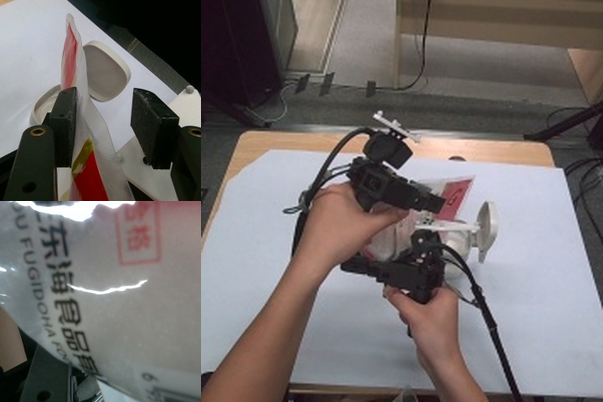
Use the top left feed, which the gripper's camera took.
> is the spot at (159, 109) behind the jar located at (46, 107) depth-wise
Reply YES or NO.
NO.
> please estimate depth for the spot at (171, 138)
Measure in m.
0.079 m.
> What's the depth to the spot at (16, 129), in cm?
29.8 cm.
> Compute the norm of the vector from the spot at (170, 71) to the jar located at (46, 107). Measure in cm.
125.8 cm.
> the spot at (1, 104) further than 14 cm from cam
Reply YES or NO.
YES.
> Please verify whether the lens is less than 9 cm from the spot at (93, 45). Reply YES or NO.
NO.
